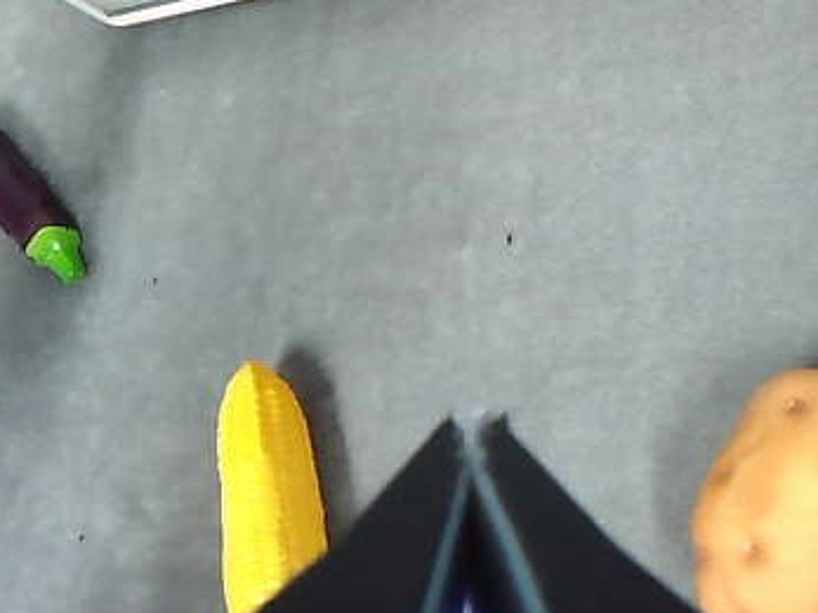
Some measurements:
Query: To push the potato toward the gripper, which side of it should your hand go on, right or left, as seen from the camera?
Result: right
Query: From the camera's viewpoint, should the corn be moved left or right to close the sideways gap to the potato?
Result: right
